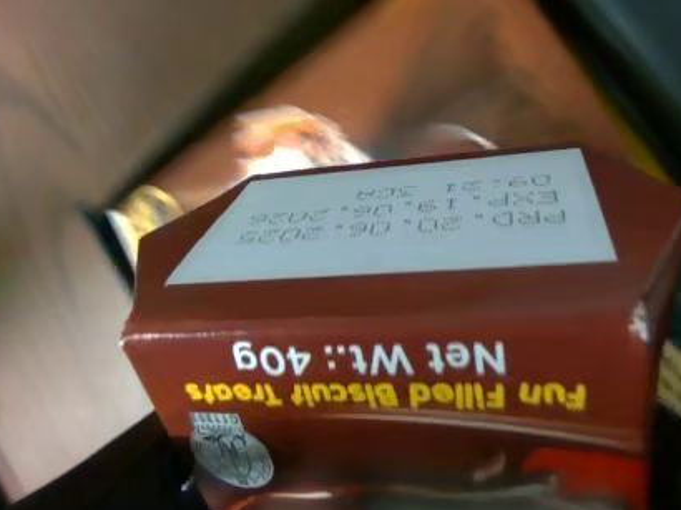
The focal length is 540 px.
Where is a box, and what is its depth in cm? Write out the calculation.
Pixel: (394, 334)
Endpoints: (125, 329), (663, 331)
Size in pixels = √((663 − 125)² + (331 − 329)²) = 538 px
Actual size ≈ 6.1 cm
Distance from the camera = focal length × actual size / size in pixels = 540 × 6.1 / 538 = 6.1 cm
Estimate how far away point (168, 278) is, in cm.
7.1
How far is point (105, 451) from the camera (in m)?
0.068
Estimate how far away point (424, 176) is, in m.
0.089
